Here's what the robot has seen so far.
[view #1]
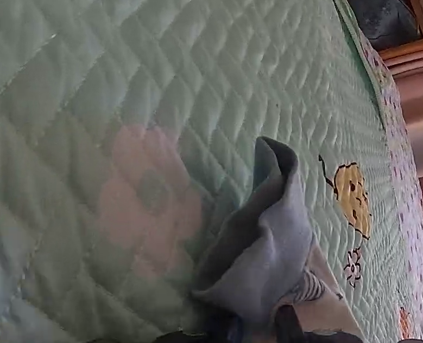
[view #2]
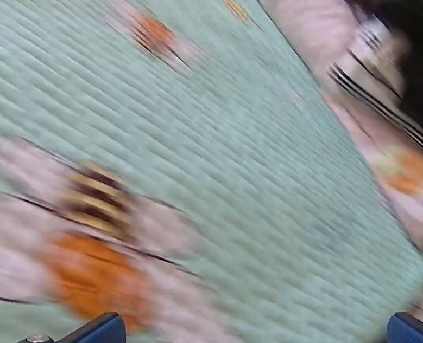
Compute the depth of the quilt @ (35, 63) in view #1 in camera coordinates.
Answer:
91 mm
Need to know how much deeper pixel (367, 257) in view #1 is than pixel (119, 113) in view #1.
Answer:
217 mm
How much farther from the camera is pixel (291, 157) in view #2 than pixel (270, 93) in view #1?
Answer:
225 mm
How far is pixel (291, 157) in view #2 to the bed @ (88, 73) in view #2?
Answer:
241 mm
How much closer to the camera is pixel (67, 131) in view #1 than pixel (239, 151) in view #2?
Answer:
289 mm
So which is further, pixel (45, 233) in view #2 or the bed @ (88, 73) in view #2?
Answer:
The bed @ (88, 73) in view #2
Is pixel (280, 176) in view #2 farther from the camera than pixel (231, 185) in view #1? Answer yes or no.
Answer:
Yes
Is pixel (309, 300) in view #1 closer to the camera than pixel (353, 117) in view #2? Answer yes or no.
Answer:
Yes
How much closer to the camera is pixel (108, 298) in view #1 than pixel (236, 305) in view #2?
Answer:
159 mm
